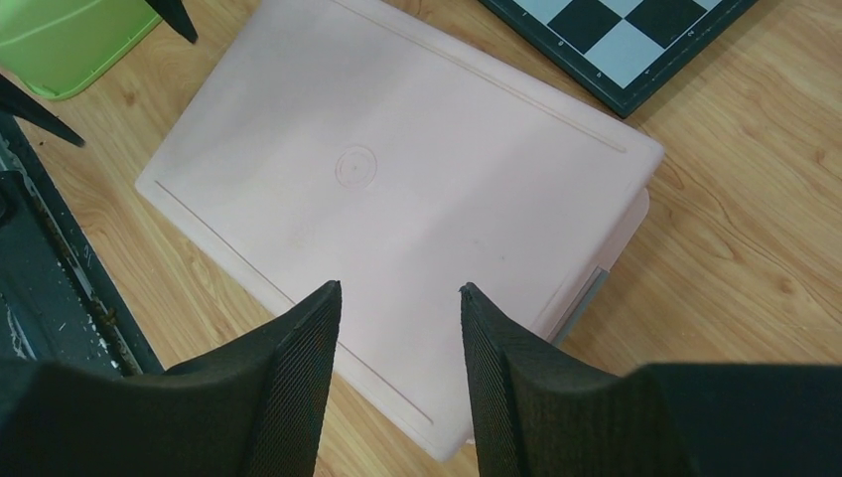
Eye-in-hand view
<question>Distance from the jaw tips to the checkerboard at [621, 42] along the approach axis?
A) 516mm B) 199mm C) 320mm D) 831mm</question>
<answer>B)</answer>
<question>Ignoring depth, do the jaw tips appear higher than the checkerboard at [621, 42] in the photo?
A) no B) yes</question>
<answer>A)</answer>
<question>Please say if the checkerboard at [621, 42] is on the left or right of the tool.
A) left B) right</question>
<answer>B)</answer>
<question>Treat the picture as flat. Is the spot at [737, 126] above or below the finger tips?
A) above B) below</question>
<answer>A)</answer>
